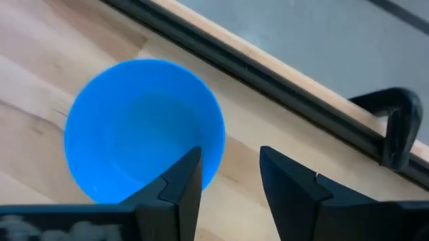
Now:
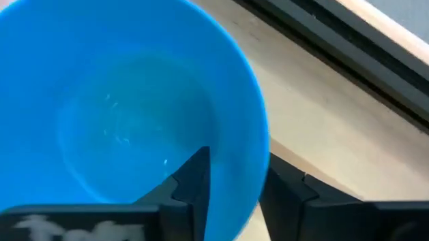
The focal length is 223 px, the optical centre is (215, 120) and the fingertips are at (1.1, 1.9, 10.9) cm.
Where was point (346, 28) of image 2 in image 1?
[266, 76]
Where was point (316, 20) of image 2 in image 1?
[248, 71]
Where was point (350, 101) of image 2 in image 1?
[276, 114]
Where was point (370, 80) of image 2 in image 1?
[285, 103]
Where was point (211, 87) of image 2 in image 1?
[194, 108]
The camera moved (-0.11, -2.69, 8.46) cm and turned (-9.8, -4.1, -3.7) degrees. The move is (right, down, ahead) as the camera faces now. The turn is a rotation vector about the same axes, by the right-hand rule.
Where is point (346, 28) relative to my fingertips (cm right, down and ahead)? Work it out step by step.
Same point in image 1: (266, 76)
Lens distortion: small
With the camera's turn undone = (266, 76) rotated by (9.8, 4.1, 3.7) degrees = (290, 37)
Disparity in x = 290 - 346 = -56 px
Pixels from centre = 290 - 215 = 75 px
Depth = (focal length * move right - pixels from centre * move ahead) / disparity = (223 * (-0.11) - 75 * 8.46) / (-56) = (-24.53 - 634.5) / (-56) = -659.03 / (-56) = 11.8 cm
Right of the camera: about 7.1 cm
Down from the camera: about -4.9 cm
Offset = (right, down, depth) - fingertips = (7.1, -4.9, 11.8) - (1.1, 1.9, 10.9) = (6.0, -6.8, 0.9) cm
Between the fingers? no
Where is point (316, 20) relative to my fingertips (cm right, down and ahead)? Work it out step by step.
Same point in image 1: (248, 71)
Lens distortion: small
With the camera's turn undone = (248, 71) rotated by (9.8, 4.1, 3.7) degrees = (271, 31)
Disparity in x = 271 - 316 = -45 px
Pixels from centre = 271 - 215 = 56 px
Depth = (focal length * move right - pixels from centre * move ahead) / disparity = (223 * (-0.11) - 56 * 8.46) / (-45) = (-24.53 - 473.76) / (-45) = -498.29 / (-45) = 11.1 cm
Right of the camera = (x - centre x) * depth / focal length = (316 - 215) * 11.1 / 223 = 5.0 cm
Down from the camera = (y - centre y) * depth / focal length = (20 - 120) * 11.1 / 223 = -5.0 cm
Offset = (right, down, depth) - fingertips = (5.0, -5.0, 11.1) - (1.1, 1.9, 10.9) = (3.9, -6.9, 0.2) cm
Between the fingers? no
